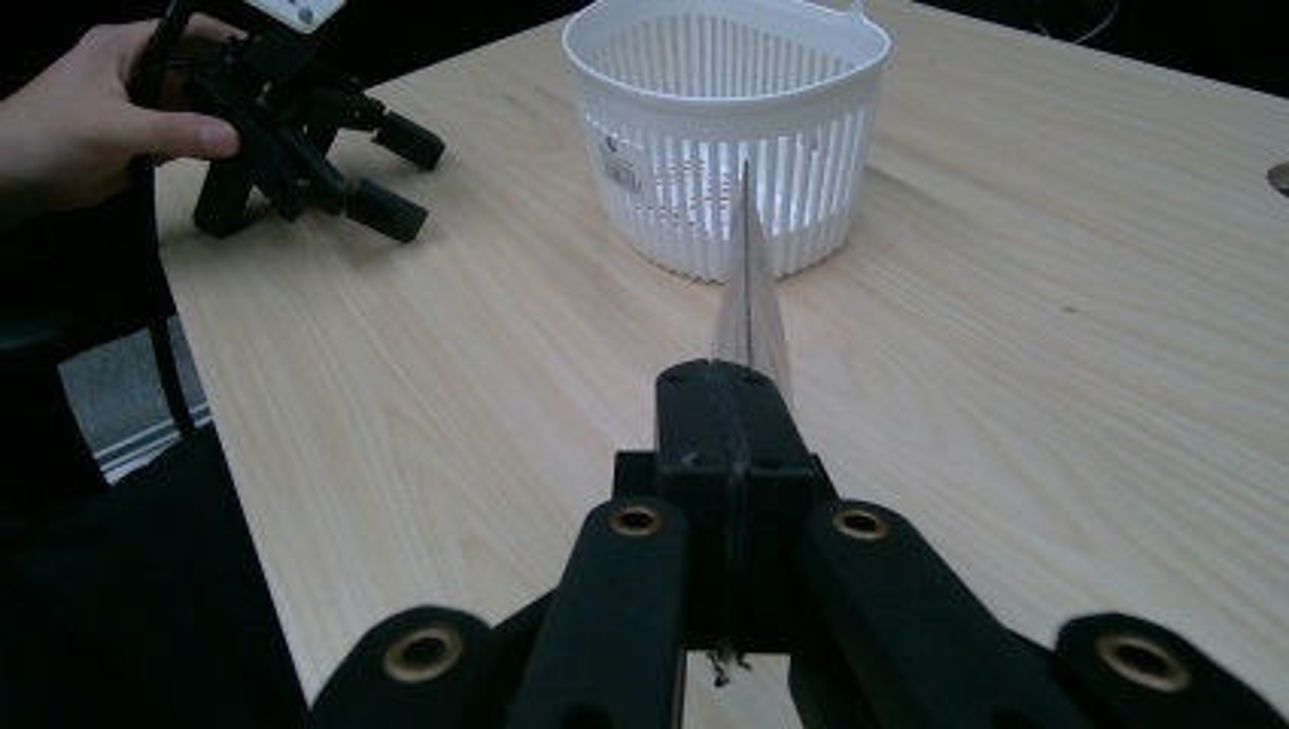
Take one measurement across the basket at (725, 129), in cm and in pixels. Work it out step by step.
Physical size ≈ 12.9 cm
Opposite edges: (588, 141), (867, 141)
Size in the image = 867 − 588 = 279 px
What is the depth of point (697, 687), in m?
0.21
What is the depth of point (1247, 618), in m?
0.20
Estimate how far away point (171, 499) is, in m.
0.35
